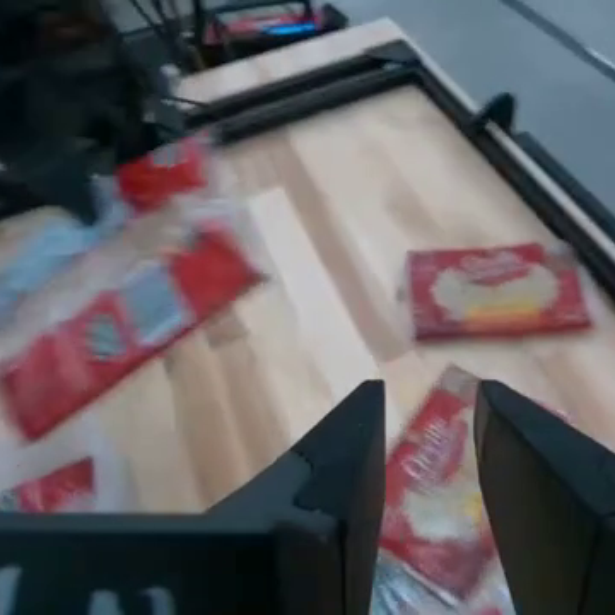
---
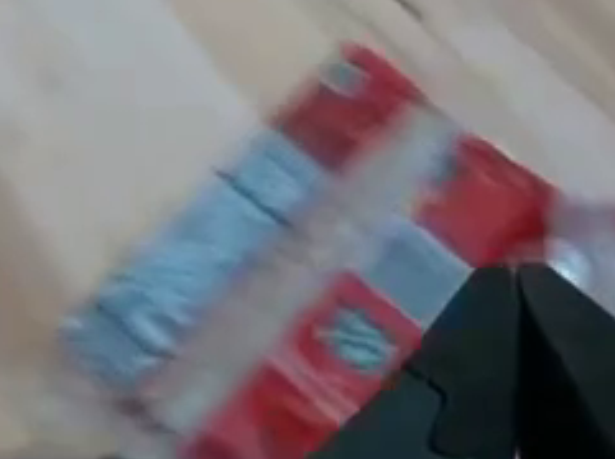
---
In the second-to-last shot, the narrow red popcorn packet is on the right.
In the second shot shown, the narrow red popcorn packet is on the left.
